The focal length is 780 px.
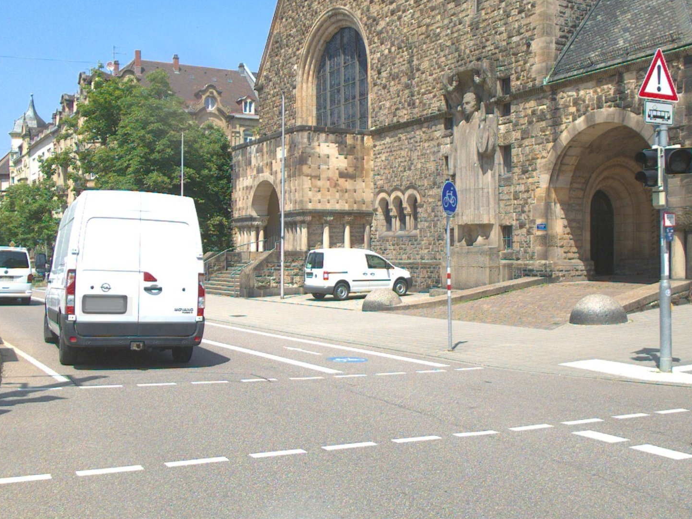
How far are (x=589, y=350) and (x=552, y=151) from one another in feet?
42.7

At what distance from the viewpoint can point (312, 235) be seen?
33672 mm

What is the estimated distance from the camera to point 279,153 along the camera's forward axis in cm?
3473

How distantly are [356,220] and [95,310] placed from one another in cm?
2480

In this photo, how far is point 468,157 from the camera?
93.7 ft

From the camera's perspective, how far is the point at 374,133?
34.6 metres

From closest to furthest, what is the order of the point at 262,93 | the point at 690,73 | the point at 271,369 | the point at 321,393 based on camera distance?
the point at 321,393 < the point at 271,369 < the point at 690,73 < the point at 262,93

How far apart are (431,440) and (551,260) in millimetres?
20232

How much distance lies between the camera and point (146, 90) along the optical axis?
47151mm

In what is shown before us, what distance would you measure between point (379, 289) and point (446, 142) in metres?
8.67

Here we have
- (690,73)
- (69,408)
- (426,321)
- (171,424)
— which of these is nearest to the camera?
(171,424)

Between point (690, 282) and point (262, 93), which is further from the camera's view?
point (262, 93)

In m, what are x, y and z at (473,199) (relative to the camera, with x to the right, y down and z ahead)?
(4.63, -2.09, 28.46)

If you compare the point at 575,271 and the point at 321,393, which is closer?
the point at 321,393

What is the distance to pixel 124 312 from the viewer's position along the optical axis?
417 inches

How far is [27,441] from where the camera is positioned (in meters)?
6.44

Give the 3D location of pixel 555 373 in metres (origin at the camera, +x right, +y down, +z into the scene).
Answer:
(3.11, 1.61, 11.69)

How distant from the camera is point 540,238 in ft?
86.2

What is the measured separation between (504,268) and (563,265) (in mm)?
2177

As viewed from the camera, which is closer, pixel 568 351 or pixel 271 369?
pixel 271 369

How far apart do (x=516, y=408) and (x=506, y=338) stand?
7.46 meters

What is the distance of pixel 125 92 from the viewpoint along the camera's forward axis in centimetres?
5419

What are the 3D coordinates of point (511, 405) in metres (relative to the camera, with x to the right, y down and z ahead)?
(1.89, 1.58, 8.96)
